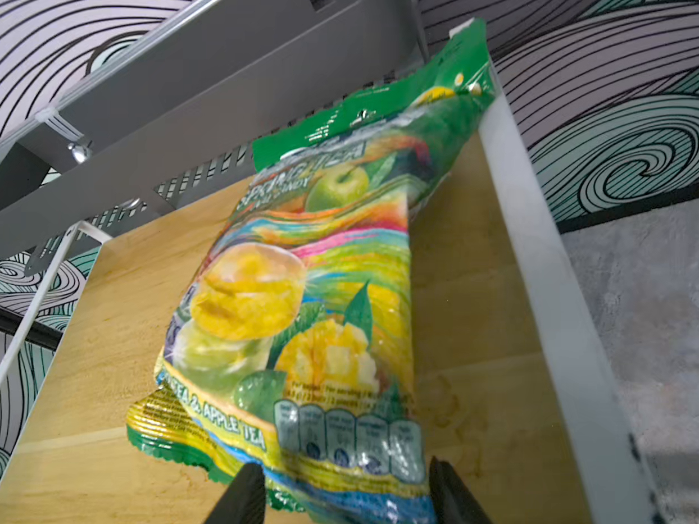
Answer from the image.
> what's the real distance the top wooden shelf at pixel (114, 370) to the green candy packet at pixel (313, 313)
(1) 16.5 cm
(2) 30.2 cm
(1)
> Estimate the distance from the camera to the green candy packet at pixel (313, 313).
(1) 10.3 cm
(2) 16.1 cm
(1)
> What is the depth value of the top wooden shelf at pixel (114, 370)?
(1) 71.4 cm
(2) 132.8 cm
(3) 20.6 cm
(4) 38.4 cm
(3)
> Report the depth difference of the point at (90, 213) with respect to the point at (226, 440).
(1) 9.2 cm
(2) 16.0 cm
(3) 27.8 cm
(4) 5.3 cm
(2)
> Camera-to-point at (502, 474) range?
(1) 10.3 cm
(2) 5.1 cm
(3) 21.0 cm
(1)
> What is the distance between the camera and the point at (551, 50)?
(1) 35.0 cm
(2) 58.4 cm
(1)
